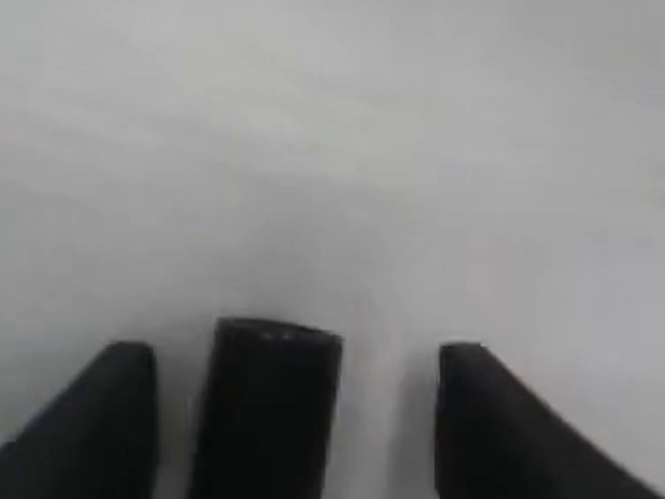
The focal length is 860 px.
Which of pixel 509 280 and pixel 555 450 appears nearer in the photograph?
pixel 555 450

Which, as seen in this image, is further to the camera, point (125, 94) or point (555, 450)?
point (125, 94)

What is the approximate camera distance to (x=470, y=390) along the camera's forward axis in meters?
0.105

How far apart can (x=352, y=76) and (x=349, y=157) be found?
0.045ft

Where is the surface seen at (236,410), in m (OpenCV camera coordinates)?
(-0.012, 0.021, 0.114)

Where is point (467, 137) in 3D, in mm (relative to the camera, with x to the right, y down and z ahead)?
(23, -19, 146)

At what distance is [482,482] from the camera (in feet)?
0.335

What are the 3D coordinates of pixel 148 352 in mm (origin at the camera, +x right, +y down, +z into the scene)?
(-24, 13, 114)

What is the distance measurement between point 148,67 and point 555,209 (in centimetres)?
7.2

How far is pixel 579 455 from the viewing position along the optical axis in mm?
91

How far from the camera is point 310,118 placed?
0.459ft

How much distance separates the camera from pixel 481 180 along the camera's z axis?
0.481ft

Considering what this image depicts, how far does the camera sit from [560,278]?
0.149 metres

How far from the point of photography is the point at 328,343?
117mm

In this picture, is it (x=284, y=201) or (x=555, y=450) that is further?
(x=284, y=201)

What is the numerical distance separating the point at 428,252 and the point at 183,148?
1.71 inches

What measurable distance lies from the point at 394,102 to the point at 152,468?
0.069m

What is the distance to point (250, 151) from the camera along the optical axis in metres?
0.137

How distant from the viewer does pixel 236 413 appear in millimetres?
114

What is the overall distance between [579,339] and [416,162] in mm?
41

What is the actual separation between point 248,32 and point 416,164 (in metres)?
0.035
